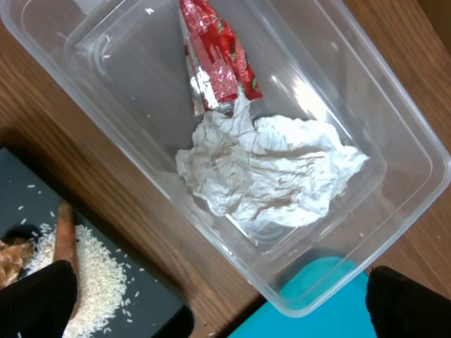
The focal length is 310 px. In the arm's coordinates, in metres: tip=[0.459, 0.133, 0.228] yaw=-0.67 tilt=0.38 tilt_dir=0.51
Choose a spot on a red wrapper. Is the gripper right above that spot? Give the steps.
Red wrapper: pixel (220, 69)
Going straight down, the gripper lands at: (191, 184)
Error right in the picture ≈ 0.025 m
Error up in the picture ≈ 0.103 m
Picture right, in the arm's axes = (cos(yaw), sin(yaw)) = (cos(-0.67), sin(-0.67)) = (0.784, -0.621)
Picture up, in the arm's axes = (-sin(yaw), cos(yaw)) = (0.621, 0.784)
Move = error right * picture right + error up * picture up = 0.025 * (0.784, -0.621) + 0.103 * (0.621, 0.784) = (0.084, 0.065) m
Goal = tip + move = (0.459, 0.133) + (0.084, 0.065) = (0.543, 0.198) m
Length of the move = sqrt(0.084^2 + 0.065^2) = 0.106 m
Lined up (within 0.02 m)? 0.106 >= 0.02, so no
